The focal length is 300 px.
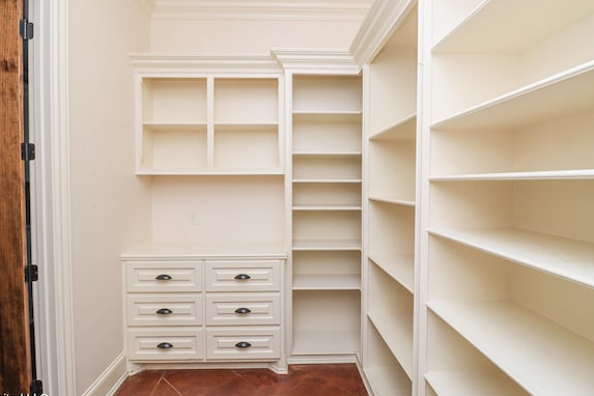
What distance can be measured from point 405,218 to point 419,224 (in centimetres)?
99

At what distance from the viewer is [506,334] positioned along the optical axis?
1.12m

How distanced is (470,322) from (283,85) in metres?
2.11

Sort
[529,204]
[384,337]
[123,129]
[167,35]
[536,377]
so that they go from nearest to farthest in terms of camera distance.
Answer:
[536,377] < [529,204] < [384,337] < [123,129] < [167,35]

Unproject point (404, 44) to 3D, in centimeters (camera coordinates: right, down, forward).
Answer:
(79, -114, 222)

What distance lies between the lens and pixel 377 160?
2330mm

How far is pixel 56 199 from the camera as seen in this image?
1577 mm

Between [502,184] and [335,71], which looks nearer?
[502,184]

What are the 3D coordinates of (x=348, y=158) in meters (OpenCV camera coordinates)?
(0.48, -0.37, 2.80)

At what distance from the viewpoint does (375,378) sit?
7.12 feet

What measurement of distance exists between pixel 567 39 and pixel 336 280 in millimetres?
2131

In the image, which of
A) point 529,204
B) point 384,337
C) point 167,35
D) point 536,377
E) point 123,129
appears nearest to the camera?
point 536,377

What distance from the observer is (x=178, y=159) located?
9.22 feet

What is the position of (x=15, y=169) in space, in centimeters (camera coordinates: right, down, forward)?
(-147, -15, 151)

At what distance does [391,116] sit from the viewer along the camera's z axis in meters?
2.34

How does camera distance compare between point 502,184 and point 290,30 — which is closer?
point 502,184

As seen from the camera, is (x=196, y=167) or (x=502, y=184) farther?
(x=196, y=167)

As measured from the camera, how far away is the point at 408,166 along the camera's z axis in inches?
92.9

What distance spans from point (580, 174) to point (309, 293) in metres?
2.44

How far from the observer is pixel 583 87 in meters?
0.82

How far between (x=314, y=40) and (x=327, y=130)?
0.89 metres

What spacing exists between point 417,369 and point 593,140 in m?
1.17

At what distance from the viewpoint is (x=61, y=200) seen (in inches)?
62.9
